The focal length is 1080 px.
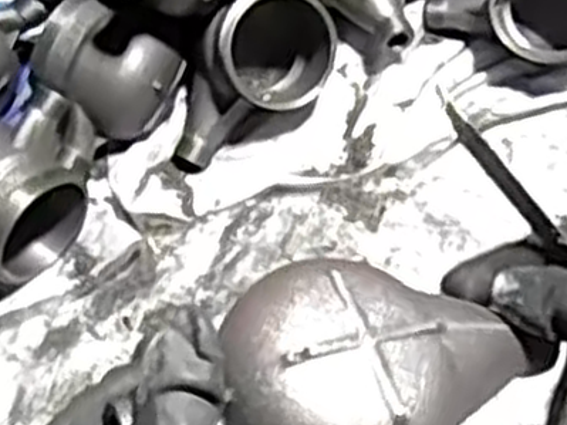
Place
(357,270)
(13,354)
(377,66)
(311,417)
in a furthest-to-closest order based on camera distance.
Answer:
(377,66) > (13,354) > (357,270) > (311,417)

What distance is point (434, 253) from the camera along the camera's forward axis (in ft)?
2.298

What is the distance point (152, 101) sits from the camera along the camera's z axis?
700 mm

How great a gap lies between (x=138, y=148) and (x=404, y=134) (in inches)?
7.10

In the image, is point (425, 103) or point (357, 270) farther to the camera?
point (425, 103)

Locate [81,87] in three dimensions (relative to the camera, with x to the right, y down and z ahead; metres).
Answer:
(-0.131, -0.081, 0.698)

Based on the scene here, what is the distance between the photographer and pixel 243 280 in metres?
0.704

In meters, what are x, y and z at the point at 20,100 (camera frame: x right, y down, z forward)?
(-0.183, -0.078, 0.748)

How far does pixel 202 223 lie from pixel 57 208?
3.72 inches

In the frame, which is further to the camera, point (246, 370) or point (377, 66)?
point (377, 66)

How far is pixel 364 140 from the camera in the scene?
0.734 metres

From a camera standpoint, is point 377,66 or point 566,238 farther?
point 377,66

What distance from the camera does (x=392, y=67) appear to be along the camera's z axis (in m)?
0.748

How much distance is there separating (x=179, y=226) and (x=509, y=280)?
14.41 inches

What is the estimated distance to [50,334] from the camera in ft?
2.232

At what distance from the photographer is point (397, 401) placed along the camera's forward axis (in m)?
0.331

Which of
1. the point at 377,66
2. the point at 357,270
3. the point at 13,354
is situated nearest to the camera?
the point at 357,270

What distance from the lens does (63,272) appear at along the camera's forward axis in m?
0.694

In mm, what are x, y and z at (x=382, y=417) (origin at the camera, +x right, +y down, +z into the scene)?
(30, 61, 327)

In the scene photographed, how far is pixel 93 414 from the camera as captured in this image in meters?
0.334

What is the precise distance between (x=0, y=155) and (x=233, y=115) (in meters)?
0.159

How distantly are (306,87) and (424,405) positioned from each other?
0.396 m

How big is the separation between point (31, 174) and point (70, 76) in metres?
0.079
